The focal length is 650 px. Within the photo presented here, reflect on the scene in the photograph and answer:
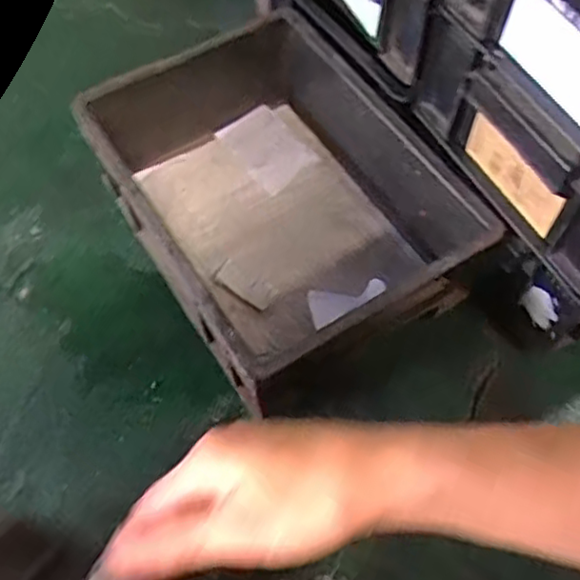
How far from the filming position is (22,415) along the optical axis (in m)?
0.579

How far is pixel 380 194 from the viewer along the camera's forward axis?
673mm

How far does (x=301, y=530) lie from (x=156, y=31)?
30.14 inches

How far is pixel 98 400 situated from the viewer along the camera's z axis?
1.910 ft

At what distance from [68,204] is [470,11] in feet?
1.429

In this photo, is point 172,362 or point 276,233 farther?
point 276,233

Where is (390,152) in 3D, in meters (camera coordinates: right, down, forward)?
(0.094, -0.127, 0.608)

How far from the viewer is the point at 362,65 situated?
62.5cm

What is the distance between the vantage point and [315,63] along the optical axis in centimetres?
65.2

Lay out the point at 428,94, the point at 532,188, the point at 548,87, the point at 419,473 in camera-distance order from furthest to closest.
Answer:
the point at 428,94 > the point at 532,188 > the point at 548,87 > the point at 419,473

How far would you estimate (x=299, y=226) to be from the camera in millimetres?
676

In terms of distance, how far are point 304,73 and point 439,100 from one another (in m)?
0.165

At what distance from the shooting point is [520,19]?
0.439 metres

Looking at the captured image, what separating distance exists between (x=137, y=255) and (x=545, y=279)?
1.252 feet

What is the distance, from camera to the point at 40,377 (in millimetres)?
593

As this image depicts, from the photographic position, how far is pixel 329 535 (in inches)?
9.79

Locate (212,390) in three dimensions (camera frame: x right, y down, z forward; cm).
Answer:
(-6.9, 9.0, 58.1)

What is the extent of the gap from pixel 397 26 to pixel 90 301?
38.3 centimetres

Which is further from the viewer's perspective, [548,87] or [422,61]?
[422,61]

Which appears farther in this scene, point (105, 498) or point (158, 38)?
point (158, 38)

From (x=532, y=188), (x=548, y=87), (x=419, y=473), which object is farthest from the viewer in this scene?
(x=532, y=188)

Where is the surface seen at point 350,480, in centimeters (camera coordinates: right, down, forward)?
(2.3, 7.3, 25.0)

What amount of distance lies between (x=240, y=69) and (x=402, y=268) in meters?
0.300
